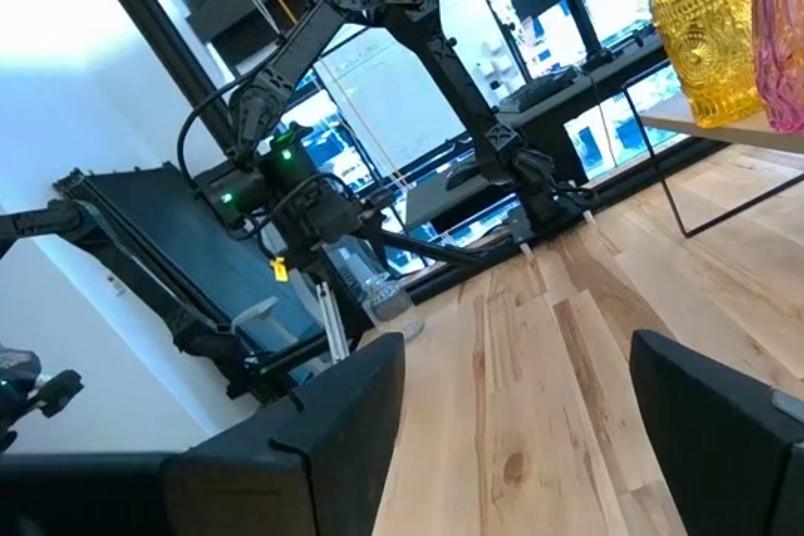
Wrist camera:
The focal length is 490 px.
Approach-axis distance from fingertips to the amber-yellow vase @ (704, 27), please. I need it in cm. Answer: 25.0
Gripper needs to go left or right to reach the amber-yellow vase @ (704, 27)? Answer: right
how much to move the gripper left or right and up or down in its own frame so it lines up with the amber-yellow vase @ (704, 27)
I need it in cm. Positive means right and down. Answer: (13.8, -9.3)
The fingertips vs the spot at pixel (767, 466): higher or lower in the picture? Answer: higher
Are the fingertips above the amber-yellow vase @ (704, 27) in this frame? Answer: no
